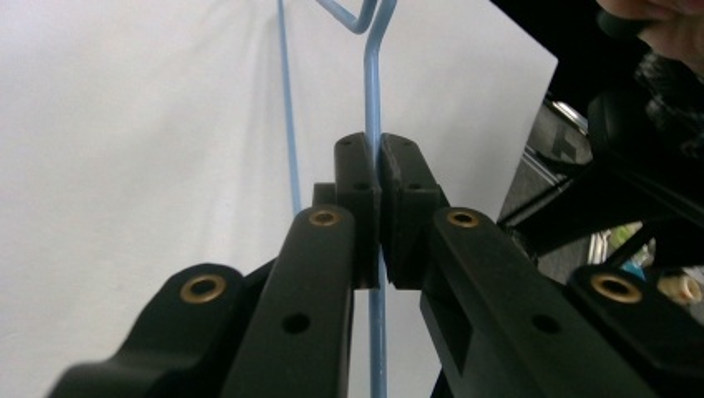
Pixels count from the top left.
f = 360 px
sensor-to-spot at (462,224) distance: 77 millimetres
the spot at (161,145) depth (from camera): 224 millimetres
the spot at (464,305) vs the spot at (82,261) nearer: the spot at (464,305)
